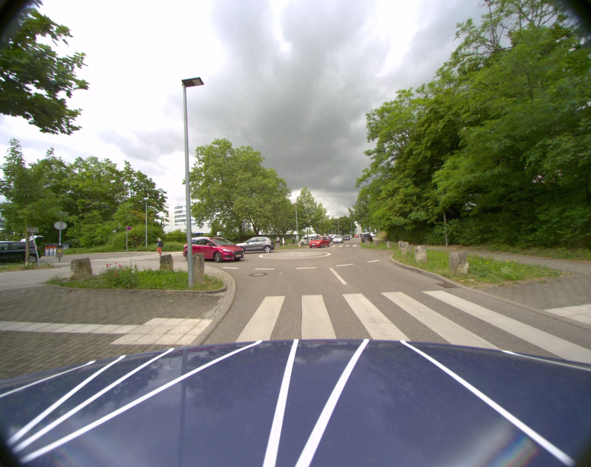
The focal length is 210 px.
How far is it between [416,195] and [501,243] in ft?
25.4

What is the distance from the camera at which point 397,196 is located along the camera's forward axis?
1835cm

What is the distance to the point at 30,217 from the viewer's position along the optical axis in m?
10.4

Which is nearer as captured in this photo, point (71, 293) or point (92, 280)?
point (71, 293)

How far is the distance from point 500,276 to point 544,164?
14.8 ft

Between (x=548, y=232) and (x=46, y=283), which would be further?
(x=548, y=232)

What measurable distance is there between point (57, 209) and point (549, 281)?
820 inches

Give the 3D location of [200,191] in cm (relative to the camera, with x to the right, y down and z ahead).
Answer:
(-1766, -812, 3823)

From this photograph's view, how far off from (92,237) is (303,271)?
35.5 metres

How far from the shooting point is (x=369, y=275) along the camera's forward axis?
7.79 meters

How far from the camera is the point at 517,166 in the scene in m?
8.76

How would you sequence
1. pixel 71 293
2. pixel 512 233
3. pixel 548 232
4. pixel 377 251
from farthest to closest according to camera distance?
pixel 377 251 → pixel 512 233 → pixel 548 232 → pixel 71 293

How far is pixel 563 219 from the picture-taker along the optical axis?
8013 millimetres

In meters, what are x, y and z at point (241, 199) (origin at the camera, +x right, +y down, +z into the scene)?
(-7.93, -5.13, 29.66)

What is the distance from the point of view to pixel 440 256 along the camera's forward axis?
9.34 metres

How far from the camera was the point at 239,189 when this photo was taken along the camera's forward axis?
110 ft

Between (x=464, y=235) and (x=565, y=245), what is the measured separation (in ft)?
17.5

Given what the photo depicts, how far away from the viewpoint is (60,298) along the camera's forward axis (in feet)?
17.0

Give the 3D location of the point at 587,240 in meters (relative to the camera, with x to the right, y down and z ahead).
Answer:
(10.38, 0.18, 7.41)

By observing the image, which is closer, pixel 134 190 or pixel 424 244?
pixel 424 244

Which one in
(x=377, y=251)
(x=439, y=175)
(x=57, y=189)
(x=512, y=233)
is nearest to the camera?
(x=512, y=233)

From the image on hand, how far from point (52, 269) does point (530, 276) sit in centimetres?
2035

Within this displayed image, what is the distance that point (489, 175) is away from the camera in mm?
9054
